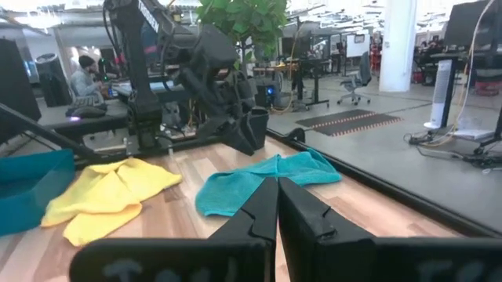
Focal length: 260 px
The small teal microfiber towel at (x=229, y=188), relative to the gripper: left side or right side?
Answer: Left
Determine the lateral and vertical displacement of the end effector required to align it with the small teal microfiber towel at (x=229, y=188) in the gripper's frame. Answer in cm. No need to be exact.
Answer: Left 5 centimetres; down 19 centimetres
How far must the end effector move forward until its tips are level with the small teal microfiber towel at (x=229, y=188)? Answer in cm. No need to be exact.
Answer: 32 centimetres
